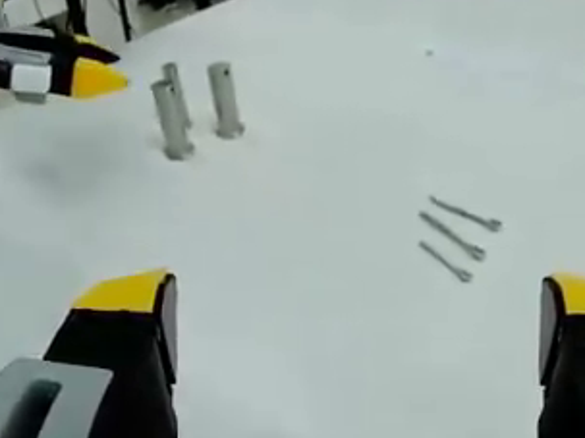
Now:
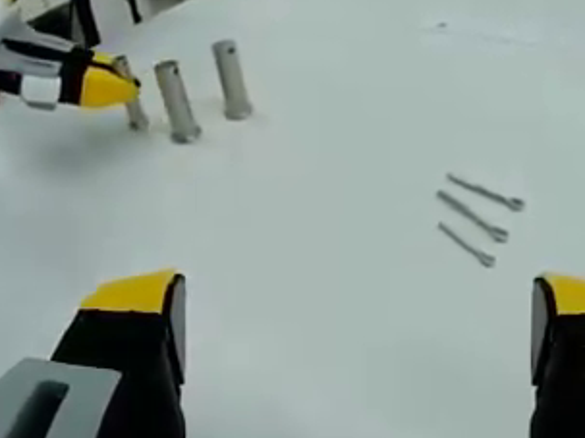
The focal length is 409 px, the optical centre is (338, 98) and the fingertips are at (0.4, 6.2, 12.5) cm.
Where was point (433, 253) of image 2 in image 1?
[414, 269]
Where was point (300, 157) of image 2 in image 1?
[289, 176]
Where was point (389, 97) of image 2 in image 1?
[375, 121]
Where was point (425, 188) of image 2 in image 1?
[408, 208]
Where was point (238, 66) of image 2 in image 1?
[232, 87]
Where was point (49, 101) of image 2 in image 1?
[39, 92]
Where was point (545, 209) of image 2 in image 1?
[522, 230]
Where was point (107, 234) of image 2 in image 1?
[97, 243]
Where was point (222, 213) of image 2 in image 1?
[213, 226]
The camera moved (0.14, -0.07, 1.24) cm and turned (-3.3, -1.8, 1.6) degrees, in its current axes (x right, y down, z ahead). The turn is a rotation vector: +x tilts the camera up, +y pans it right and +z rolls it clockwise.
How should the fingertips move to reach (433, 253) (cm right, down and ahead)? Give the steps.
Same point in image 1: (414, 269)
Lens distortion: too large to triangulate
Estimated depth ≈ 20.1 cm
Right of the camera ≈ 5.0 cm
Down from the camera ≈ 8.2 cm
From the fingertips = (right, down, depth) − fingertips = (5.0, 8.2, 20.1) − (0.4, 6.2, 12.5) = (4.6, 2.0, 7.6) cm
Would the fingertips close on that exact spot? no
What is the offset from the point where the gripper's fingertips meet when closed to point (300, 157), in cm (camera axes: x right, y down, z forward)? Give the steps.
Same point in image 1: (289, 176)
Lens distortion: small
Corrected for the turn = (289, 176) rotated by (3.3, 1.8, -1.6) degrees = (304, 153)
Shift in x = 304 − 300 = 4 px, too small to triangulate
Estimated depth ≈ 28.3 cm
Right of the camera = (x − centre x) × depth ÷ focal length = (300 − 338) × 28.3 ÷ 409 = -2.6 cm
Down from the camera = (y − centre y) × depth ÷ focal length = (157 − 98) × 28.3 ÷ 409 = 4.1 cm
From the fingertips = (right, down, depth) − fingertips = (-2.6, 4.1, 28.3) − (0.4, 6.2, 12.5) = (-3.0, -2.1, 15.8) cm
Would the fingertips close on that exact spot? no
